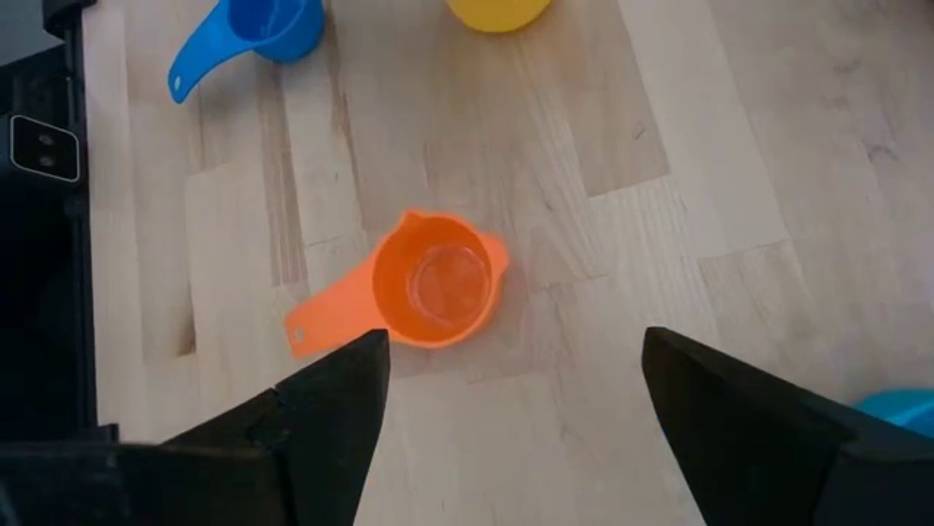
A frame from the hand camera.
The orange cup at (x=431, y=285): left or right of the hand? -> Left
Along the direction of approach, how far does the orange cup at (x=431, y=285) lie ahead of the tips? -> 170 mm
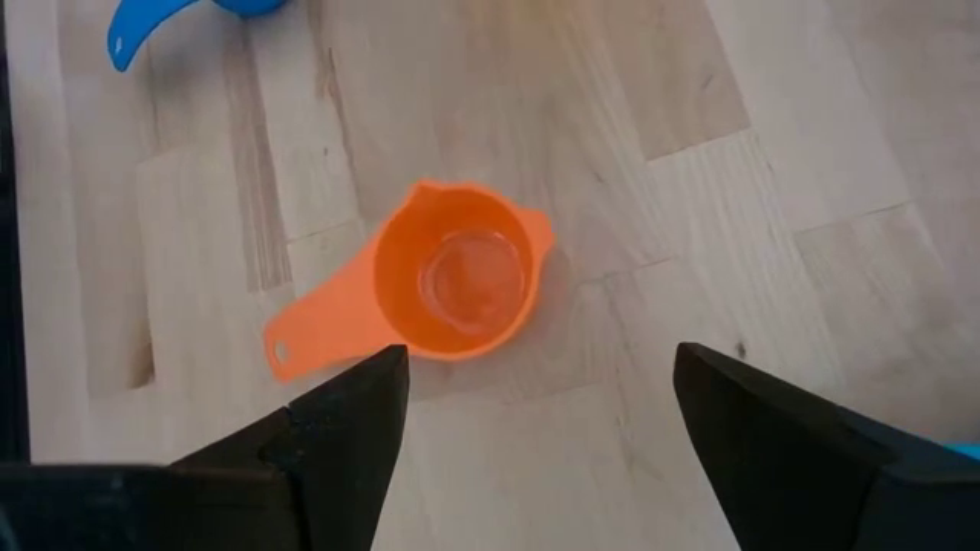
The orange cup at (x=457, y=291): left or right of the hand? -> Left
Along the direction of approach, how far does the orange cup at (x=457, y=291) lie ahead of the tips? -> 123 mm
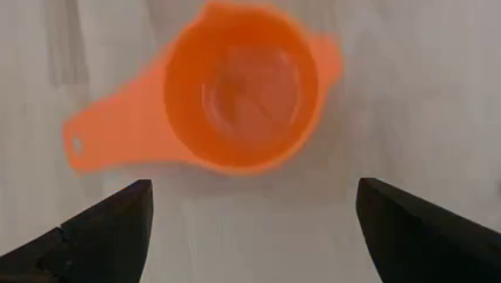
The flat handle: left or right of the hand? -> Left
Along the direction of approach, how far does the flat handle lie ahead of the tips? -> 73 mm
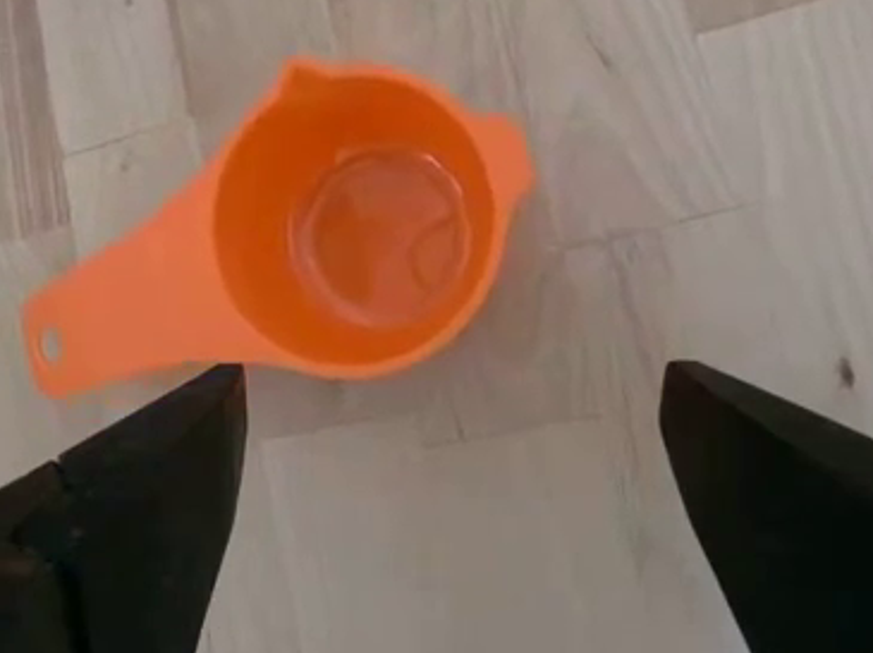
The orange cup at (x=352, y=257): left or right of the hand? -> Left
Along the direction of approach, how far does the orange cup at (x=352, y=257) lie ahead of the tips? -> 105 mm
